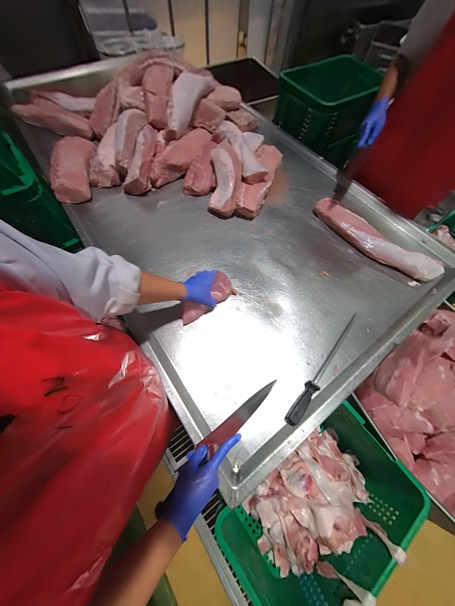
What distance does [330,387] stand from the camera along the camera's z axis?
0.58 metres

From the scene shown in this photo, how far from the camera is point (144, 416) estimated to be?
0.34 m

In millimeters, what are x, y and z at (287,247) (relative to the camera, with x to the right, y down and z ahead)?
(240, -224, 803)

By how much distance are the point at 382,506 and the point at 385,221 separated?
3.448ft

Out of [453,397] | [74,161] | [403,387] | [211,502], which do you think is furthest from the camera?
[211,502]

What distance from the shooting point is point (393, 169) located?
881mm

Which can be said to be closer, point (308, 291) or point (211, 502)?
point (308, 291)

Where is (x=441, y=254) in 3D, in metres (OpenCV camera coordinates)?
(0.853, -0.194, 0.798)

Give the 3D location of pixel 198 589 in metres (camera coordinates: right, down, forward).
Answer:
(-0.132, 1.311, 0.915)

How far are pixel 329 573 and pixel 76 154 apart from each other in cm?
176.4

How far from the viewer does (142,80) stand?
3.202 feet

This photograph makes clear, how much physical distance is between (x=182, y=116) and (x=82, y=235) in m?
0.70

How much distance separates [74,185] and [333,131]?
1.27 meters

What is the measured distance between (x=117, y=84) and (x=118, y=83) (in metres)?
0.02

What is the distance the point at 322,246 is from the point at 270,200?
1.022 ft

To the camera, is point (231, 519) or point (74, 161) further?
point (74, 161)

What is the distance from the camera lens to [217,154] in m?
0.85

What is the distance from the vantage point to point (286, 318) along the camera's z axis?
2.214ft

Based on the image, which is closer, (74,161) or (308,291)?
(308,291)

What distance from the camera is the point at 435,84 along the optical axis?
688 millimetres

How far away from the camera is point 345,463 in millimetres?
747

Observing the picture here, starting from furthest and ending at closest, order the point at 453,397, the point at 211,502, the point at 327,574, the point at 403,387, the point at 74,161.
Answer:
the point at 211,502 > the point at 74,161 > the point at 453,397 > the point at 327,574 > the point at 403,387

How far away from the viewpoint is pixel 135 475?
271mm
